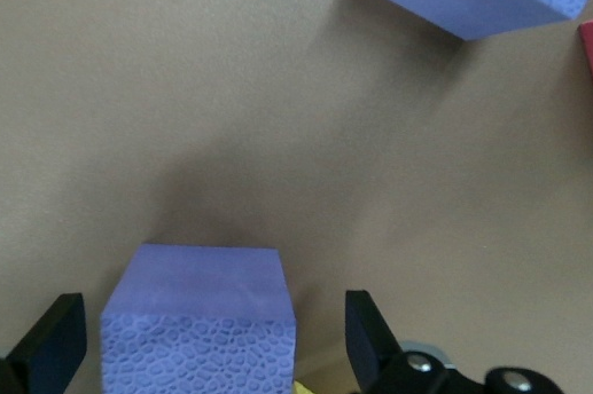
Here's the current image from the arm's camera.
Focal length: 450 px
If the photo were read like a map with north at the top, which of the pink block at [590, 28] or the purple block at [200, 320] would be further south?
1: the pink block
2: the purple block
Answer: 2
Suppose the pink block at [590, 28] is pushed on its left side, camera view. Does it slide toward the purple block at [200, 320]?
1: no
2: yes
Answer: 1
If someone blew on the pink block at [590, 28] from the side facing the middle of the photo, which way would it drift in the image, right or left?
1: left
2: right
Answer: 2
